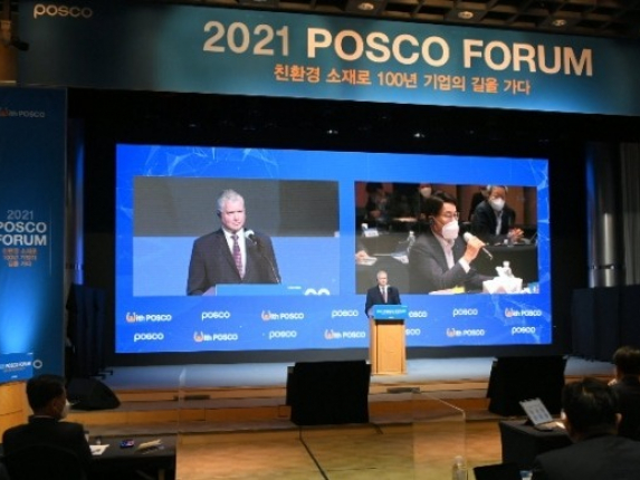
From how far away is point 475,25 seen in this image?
890 centimetres

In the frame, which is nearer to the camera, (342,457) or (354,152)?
(342,457)

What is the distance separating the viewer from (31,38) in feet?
25.6

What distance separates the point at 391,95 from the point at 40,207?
3.78 meters

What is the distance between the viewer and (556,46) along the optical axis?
8.93 metres

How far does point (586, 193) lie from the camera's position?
12.2 meters

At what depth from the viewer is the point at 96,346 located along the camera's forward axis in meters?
9.73

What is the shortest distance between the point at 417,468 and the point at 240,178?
5.96 metres

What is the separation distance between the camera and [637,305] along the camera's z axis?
416 inches

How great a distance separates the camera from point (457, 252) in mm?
11260

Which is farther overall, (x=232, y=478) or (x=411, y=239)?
(x=411, y=239)

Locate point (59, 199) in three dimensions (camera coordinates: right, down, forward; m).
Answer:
(-2.53, -0.40, 7.77)

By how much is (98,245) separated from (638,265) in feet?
26.2

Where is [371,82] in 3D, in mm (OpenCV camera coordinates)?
(553, -1699, 8506)

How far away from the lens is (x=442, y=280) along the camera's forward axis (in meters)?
11.2

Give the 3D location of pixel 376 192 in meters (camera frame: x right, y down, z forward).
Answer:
(0.80, -0.67, 11.11)

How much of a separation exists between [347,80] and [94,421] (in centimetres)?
430

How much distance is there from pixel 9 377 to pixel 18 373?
161 mm

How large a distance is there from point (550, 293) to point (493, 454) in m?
5.67

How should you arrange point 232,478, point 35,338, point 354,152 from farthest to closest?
1. point 354,152
2. point 35,338
3. point 232,478

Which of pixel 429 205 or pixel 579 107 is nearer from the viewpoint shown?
pixel 579 107

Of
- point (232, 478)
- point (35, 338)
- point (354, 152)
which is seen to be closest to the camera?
point (232, 478)

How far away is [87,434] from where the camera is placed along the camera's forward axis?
4138 millimetres
